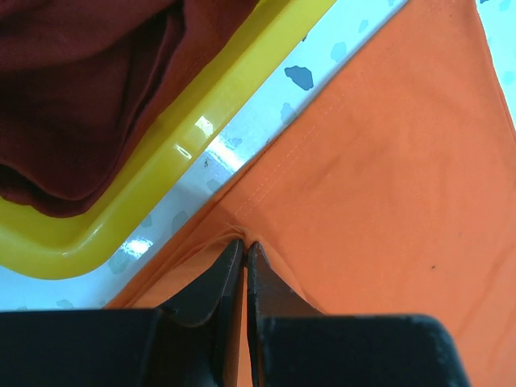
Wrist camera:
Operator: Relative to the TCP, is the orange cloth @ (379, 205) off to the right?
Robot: Yes.
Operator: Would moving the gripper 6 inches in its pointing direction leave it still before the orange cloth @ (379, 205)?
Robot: No.
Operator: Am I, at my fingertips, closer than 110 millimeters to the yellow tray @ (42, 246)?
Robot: Yes.
